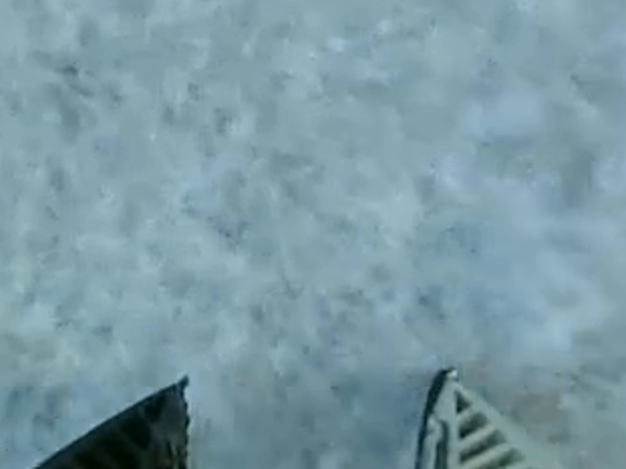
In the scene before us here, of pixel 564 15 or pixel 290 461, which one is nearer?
pixel 564 15

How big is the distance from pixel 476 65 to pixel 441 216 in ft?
0.064

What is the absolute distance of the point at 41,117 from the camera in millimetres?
115

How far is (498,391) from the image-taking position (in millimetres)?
132

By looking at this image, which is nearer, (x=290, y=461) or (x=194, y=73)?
(x=194, y=73)

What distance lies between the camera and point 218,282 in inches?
4.88

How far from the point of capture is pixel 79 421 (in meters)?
0.132

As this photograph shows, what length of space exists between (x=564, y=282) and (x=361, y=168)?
32 mm

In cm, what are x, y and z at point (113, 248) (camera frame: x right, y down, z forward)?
(-2.7, 0.2, 12.2)

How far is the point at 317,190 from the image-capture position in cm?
12.0

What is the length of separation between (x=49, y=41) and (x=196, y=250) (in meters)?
0.033

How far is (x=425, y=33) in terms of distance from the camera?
4.44 inches

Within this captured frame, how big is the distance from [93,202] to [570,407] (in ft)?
0.240

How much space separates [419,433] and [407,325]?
1.7 centimetres

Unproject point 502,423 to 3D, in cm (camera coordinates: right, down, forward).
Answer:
(2.4, 2.4, 11.5)

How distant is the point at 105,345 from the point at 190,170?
2.9 cm

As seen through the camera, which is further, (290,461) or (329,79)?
(290,461)

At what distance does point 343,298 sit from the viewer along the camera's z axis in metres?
0.125

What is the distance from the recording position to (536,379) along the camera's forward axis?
131 mm

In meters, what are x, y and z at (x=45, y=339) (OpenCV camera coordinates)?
(-0.038, 0.015, 0.127)

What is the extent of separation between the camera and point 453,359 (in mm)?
129
